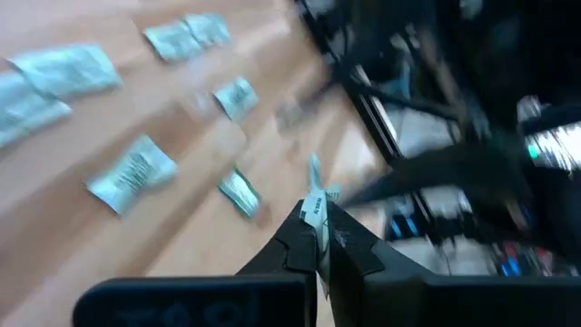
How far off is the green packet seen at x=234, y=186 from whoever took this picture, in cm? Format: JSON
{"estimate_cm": 30}
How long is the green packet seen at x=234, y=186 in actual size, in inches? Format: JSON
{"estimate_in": 2}
